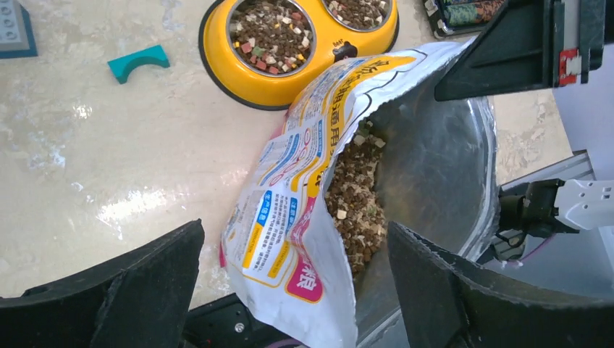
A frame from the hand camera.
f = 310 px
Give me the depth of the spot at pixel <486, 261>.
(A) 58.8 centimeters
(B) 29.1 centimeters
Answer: A
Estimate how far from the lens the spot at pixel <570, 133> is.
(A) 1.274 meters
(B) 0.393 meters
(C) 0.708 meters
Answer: C
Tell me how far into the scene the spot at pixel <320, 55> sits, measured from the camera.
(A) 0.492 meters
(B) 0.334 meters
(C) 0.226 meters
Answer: A
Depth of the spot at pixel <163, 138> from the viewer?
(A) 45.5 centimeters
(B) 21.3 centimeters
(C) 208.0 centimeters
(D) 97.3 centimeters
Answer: A
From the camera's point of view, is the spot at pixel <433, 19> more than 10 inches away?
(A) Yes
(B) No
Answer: A
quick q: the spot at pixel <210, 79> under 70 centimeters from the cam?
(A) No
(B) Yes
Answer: B
